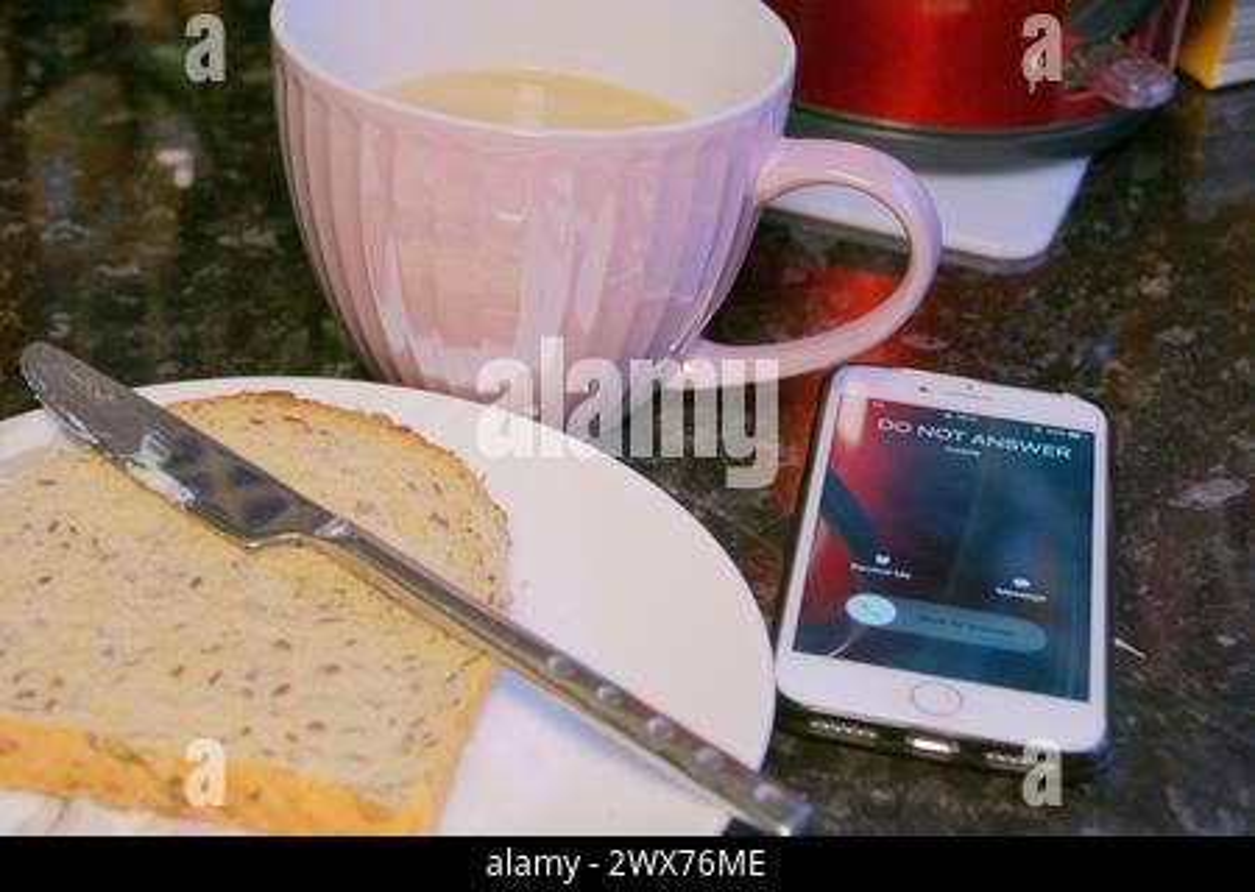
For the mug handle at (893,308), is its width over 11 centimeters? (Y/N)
N.
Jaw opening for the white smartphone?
Roughly 7.3 centimeters.
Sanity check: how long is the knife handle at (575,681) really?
Roughly 11.5 centimeters.
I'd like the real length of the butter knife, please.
Roughly 20.0 centimeters.
